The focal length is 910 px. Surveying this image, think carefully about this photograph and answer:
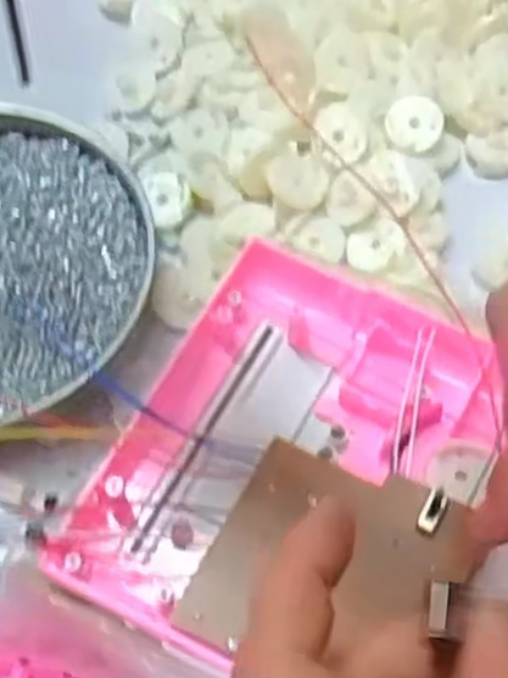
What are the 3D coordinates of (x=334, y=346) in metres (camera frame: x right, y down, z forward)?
(0.027, 0.004, 0.310)

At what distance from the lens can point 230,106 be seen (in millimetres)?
402

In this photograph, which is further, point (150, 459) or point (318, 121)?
point (318, 121)

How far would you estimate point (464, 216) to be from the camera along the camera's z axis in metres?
0.377

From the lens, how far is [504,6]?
41.4 centimetres

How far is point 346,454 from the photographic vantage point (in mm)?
297

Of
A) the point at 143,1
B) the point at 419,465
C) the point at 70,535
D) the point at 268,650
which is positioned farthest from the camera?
the point at 143,1

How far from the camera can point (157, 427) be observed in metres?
0.283

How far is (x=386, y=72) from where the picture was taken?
399 mm

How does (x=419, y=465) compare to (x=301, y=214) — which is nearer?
(x=419, y=465)

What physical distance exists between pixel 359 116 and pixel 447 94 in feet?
0.123

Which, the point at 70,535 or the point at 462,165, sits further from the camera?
the point at 462,165

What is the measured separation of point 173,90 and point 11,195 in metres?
0.085

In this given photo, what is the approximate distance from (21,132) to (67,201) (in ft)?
0.129

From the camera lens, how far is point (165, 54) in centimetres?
41.8

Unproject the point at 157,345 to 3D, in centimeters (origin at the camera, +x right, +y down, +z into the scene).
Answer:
(-3.6, 0.4, 35.2)

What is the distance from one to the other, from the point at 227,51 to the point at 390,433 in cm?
19.3

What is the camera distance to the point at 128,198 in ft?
1.172

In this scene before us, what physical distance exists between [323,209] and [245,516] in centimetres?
14.5

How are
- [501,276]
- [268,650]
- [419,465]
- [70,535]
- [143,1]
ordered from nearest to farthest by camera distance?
[268,650], [70,535], [419,465], [501,276], [143,1]

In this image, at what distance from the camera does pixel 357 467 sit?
0.971 ft

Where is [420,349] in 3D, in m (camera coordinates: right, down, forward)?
(0.055, 0.004, 0.304)

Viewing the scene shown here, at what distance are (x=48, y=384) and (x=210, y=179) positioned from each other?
106 millimetres
